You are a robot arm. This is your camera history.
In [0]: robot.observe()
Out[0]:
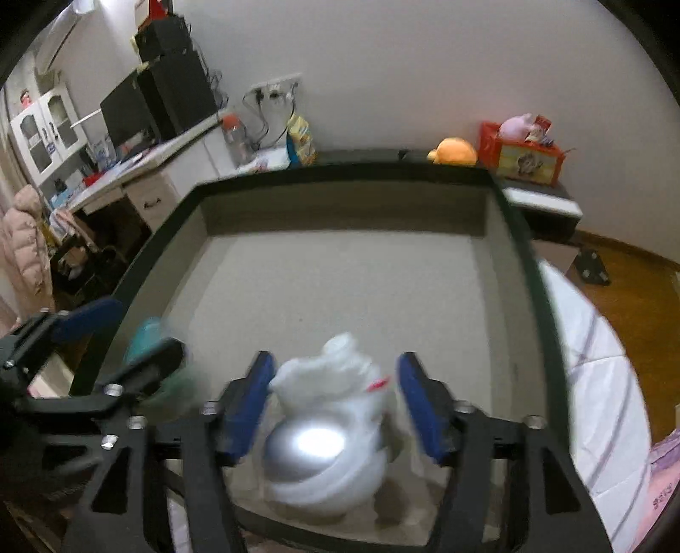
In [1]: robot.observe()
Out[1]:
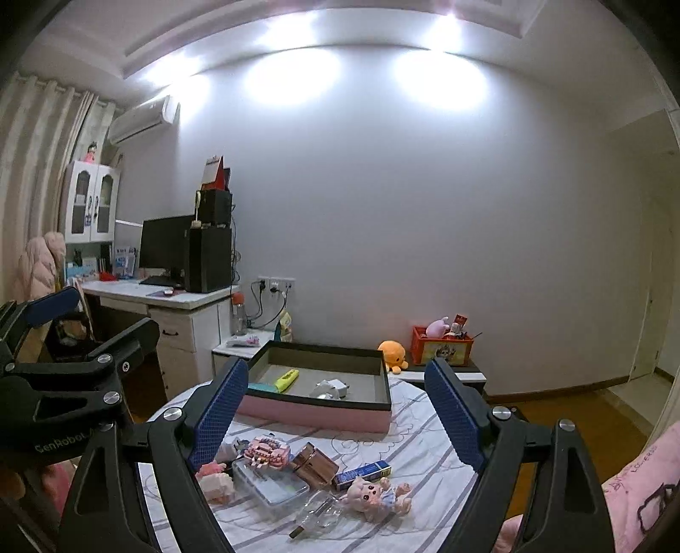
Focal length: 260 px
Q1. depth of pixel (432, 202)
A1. 137.8 cm

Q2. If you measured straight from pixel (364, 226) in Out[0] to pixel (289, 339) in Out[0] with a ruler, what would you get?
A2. 11.2 cm

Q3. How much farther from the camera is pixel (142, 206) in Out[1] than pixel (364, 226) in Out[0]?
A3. 143.4 cm

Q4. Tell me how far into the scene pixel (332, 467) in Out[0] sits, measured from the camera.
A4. 7.6 cm

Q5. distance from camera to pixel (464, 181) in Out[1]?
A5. 133.0 cm

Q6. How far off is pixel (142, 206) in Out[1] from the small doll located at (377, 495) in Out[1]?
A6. 235.3 cm

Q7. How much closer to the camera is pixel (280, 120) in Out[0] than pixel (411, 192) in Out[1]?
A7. 42.2 cm

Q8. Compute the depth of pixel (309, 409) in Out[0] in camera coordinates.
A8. 9.2 cm

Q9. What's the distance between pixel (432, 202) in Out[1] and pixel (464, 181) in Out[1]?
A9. 26.1 cm

